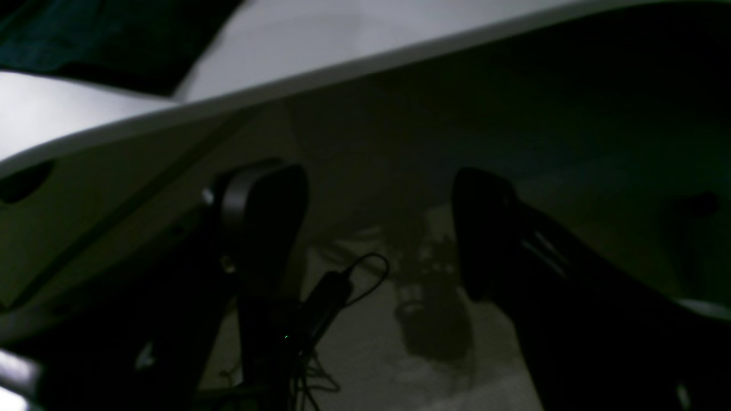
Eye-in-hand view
Operator: How far from the camera would you say the spot at (487,33) is?
Robot: around 12.9 centimetres
Operator: distance the spot at (394,28) and the spot at (196,35)
Robot: around 8.4 centimetres
Operator: Estimate the real-world distance between the spot at (201,47) and the spot at (142,91).
Robot: around 3.0 centimetres
